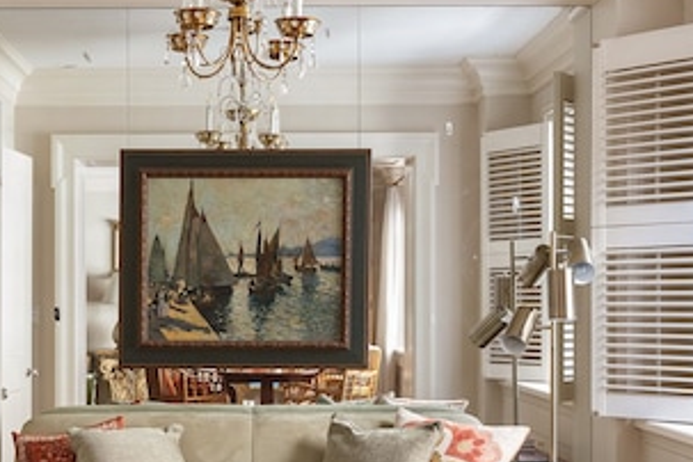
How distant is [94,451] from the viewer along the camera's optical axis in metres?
3.72

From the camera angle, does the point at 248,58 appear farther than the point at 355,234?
No

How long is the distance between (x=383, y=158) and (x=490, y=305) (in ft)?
2.38

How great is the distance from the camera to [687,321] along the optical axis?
3.88 meters

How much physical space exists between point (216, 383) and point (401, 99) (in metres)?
1.35

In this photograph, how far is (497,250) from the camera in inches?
175

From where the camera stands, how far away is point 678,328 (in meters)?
3.90

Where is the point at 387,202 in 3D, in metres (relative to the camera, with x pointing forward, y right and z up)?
(4.39, 0.16, 0.11)

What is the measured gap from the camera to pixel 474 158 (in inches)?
175

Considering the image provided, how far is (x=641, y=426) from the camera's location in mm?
4168

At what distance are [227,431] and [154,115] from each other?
1.29m

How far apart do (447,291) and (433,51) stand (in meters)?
0.97

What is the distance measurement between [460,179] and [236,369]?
117 centimetres

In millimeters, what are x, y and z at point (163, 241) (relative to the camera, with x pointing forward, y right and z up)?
(4290, -724, -40)

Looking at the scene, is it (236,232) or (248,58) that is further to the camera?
(236,232)

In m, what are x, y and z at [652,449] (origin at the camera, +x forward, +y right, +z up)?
(4.11, 1.13, -0.81)

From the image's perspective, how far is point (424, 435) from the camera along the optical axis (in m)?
3.87

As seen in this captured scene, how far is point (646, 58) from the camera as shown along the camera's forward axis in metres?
4.07

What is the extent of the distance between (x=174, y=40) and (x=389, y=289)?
4.84 ft

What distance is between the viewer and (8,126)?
4.31 m
